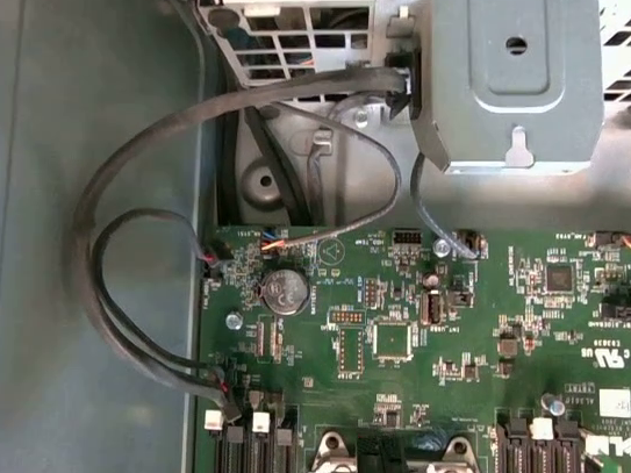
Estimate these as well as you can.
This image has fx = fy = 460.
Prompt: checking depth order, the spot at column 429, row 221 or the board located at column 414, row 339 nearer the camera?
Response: the spot at column 429, row 221

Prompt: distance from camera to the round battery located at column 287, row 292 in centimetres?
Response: ~20.7 cm

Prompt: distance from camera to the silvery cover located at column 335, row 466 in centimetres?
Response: ~19.9 cm

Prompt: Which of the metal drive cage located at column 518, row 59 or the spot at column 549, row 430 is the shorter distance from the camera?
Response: the metal drive cage located at column 518, row 59

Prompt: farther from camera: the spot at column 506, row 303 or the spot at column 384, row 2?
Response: the spot at column 506, row 303

